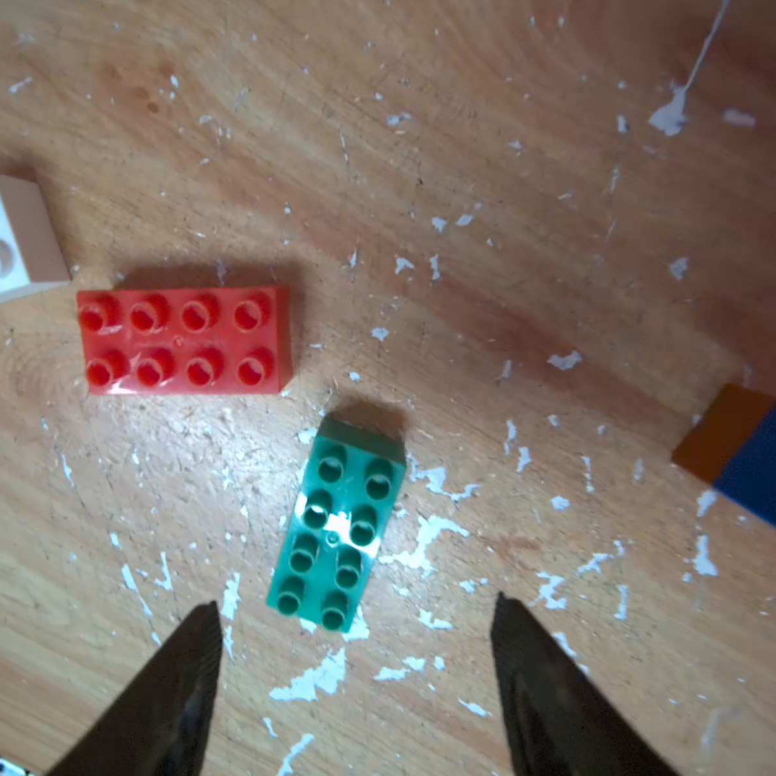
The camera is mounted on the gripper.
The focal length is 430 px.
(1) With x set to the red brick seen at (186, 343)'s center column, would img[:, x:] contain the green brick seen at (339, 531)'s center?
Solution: Yes
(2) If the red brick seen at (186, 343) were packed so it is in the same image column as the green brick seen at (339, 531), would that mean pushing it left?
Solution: No
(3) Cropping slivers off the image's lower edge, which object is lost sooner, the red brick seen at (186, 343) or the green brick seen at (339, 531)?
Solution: The green brick
